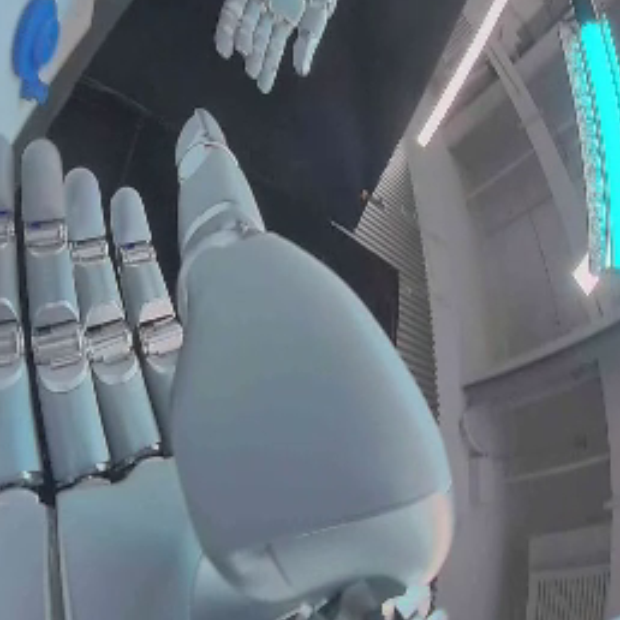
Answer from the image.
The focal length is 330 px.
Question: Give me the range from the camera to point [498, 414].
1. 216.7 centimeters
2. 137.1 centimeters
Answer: 1

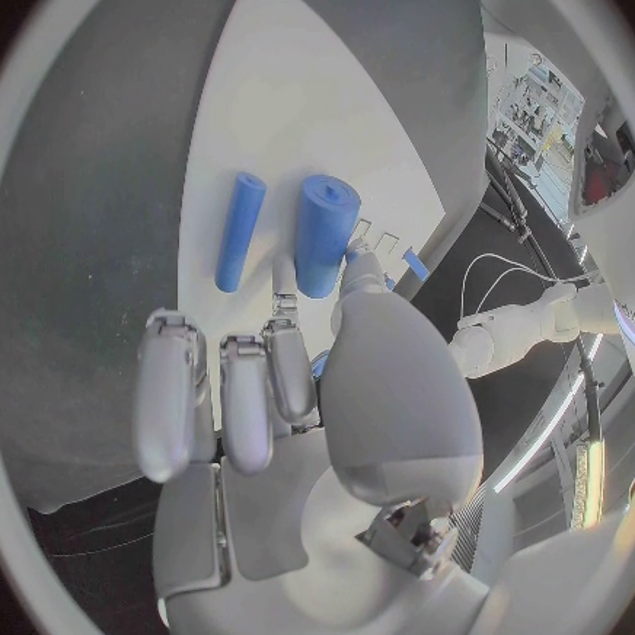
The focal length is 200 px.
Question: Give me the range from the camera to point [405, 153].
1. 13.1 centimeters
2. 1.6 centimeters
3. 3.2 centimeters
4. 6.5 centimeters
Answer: 1

